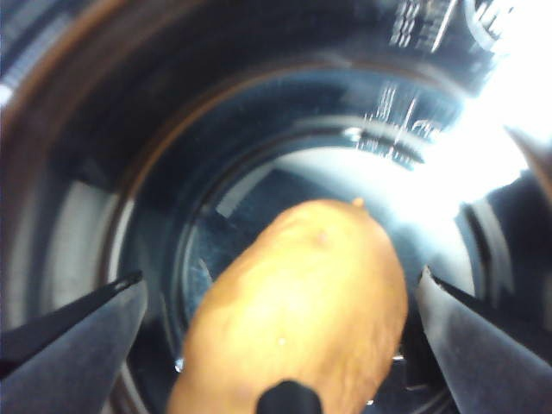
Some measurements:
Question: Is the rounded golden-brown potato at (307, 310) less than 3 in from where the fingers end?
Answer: Yes.

